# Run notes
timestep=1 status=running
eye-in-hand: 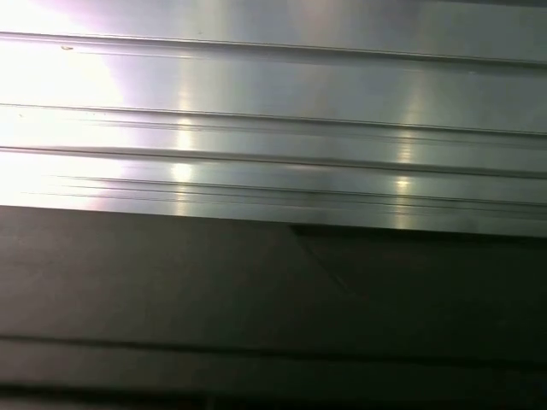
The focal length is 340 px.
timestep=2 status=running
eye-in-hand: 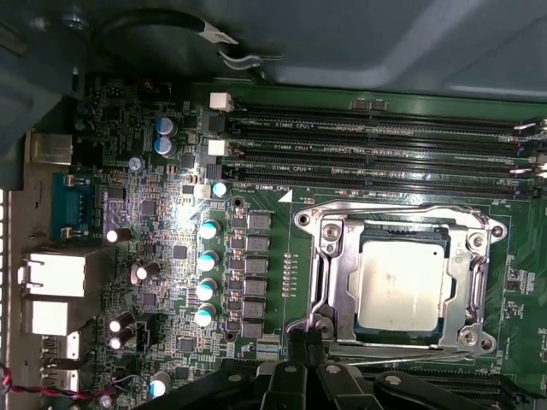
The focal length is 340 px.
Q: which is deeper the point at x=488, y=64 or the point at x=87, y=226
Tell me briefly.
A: The point at x=87, y=226 is further.
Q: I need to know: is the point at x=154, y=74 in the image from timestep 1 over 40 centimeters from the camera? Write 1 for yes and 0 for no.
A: 0
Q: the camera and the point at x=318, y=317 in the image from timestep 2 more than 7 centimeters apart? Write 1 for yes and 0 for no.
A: 1
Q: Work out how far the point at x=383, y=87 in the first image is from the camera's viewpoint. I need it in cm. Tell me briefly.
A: The depth is 18.7 centimeters.
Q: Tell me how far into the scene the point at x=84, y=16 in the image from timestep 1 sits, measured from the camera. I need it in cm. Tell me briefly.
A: Close to 18.6 centimeters.
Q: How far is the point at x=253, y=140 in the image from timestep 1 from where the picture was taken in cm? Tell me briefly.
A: The point at x=253, y=140 in the image from timestep 1 sits about 19.6 centimeters away.
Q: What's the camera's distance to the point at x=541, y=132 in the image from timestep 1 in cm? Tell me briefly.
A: Depth: 19.2 centimeters.
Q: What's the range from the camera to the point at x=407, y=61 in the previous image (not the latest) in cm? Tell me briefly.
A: The point at x=407, y=61 in the previous image (not the latest) sits about 18.7 centimeters away.
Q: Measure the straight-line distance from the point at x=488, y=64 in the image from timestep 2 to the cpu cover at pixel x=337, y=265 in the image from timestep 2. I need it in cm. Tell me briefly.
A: Looks like 10.1 centimeters.
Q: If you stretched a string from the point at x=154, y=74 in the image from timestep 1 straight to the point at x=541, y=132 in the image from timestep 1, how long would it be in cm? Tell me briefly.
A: It comes to 22.2 centimeters.
